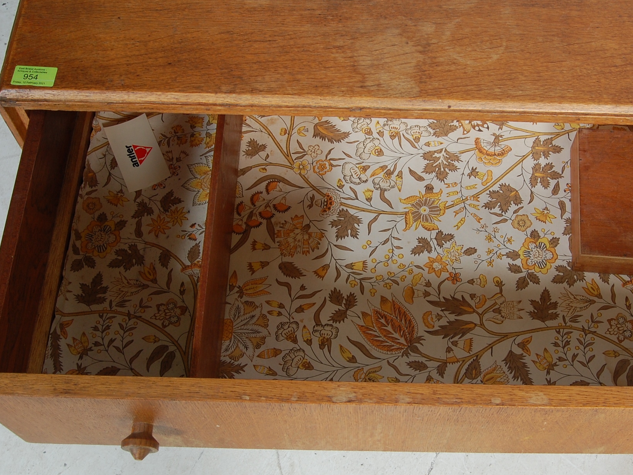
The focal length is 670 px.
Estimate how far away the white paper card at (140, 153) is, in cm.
109.2
